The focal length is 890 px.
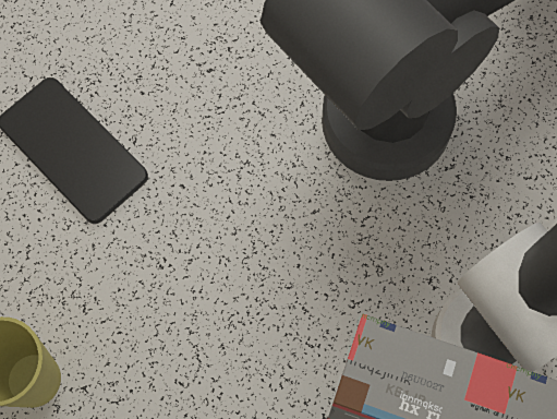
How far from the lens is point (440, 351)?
526 millimetres

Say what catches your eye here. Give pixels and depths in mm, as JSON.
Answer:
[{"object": "phone", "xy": [73, 150], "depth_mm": 855}, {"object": "cup", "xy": [5, 366], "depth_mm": 778}]

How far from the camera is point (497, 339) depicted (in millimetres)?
668

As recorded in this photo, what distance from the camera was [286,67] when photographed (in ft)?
2.919

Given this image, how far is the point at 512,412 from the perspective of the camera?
0.514 meters

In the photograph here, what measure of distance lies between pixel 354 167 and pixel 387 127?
60 mm

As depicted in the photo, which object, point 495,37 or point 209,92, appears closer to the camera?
point 495,37

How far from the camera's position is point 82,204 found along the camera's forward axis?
32.93 inches

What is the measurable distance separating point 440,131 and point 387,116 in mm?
183

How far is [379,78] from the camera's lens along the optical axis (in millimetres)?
581

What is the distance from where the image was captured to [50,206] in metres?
0.845

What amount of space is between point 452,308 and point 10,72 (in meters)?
0.494

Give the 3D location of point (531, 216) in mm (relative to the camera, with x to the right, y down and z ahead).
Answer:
(236, 7, 834)

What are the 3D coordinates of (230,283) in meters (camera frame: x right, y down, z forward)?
(-0.044, 0.068, 0.817)

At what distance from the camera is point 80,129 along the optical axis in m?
0.862

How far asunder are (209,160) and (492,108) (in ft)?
0.917

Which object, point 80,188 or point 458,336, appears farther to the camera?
point 80,188

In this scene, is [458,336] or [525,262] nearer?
[525,262]
